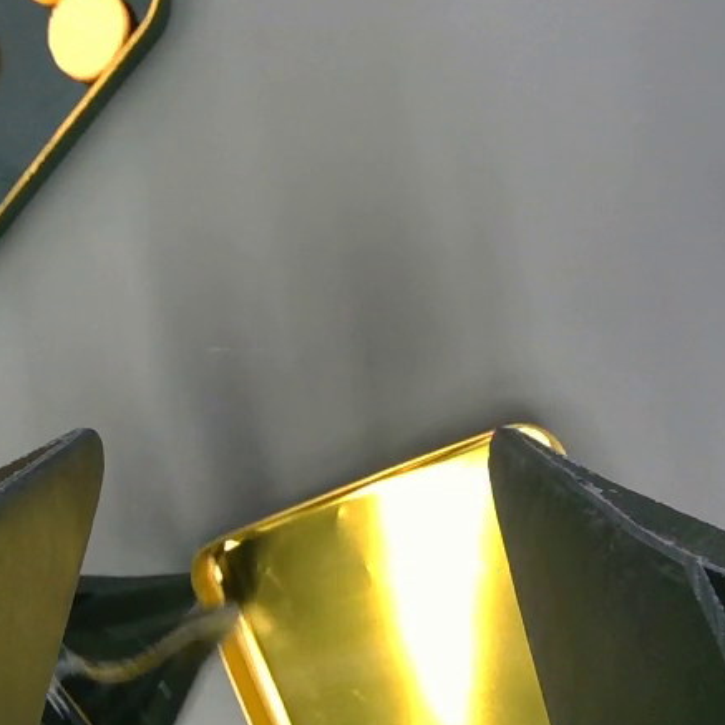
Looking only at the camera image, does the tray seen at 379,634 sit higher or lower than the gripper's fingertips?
Lower

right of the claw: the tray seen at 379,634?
Yes

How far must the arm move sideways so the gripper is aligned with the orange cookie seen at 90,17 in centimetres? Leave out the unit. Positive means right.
-9.8

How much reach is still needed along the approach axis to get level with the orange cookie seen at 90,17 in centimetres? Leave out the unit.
23.5

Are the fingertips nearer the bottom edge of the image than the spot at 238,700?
No

